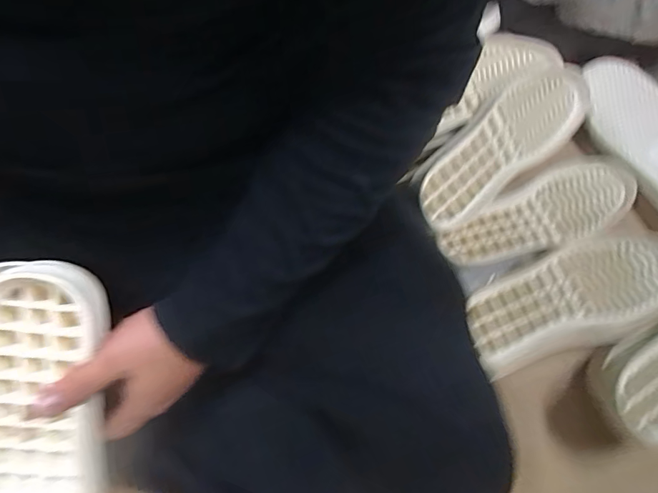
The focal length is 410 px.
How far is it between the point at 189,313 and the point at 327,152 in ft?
0.474

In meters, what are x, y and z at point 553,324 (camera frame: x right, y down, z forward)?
(0.233, 0.080, 0.419)

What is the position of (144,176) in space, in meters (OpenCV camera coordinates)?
(-0.130, -0.050, 0.289)

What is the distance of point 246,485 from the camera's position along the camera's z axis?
1.075 ft

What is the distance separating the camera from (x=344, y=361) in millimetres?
318

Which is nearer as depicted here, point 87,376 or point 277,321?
point 87,376

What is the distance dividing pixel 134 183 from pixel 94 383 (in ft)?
0.448

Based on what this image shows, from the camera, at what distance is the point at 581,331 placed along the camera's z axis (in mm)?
431

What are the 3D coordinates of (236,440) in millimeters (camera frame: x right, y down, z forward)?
(-73, 153, 321)

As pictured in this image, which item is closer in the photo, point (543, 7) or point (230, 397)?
point (230, 397)

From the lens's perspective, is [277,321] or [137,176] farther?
[277,321]

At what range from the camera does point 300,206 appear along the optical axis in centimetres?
27.8

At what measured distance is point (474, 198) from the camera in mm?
449

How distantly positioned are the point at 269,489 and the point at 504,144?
1.401ft

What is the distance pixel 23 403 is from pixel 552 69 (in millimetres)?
628

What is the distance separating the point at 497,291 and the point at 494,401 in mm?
130

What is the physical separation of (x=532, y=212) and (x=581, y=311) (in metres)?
0.127

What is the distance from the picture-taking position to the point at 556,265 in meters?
0.440

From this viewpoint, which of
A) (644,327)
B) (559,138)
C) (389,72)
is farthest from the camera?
(559,138)

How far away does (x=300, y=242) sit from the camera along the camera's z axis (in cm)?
28.0

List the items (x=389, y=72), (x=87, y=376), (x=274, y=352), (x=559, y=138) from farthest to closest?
(x=559, y=138)
(x=274, y=352)
(x=87, y=376)
(x=389, y=72)

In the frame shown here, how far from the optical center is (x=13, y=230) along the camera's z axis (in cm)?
30.1

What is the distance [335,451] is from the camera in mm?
291
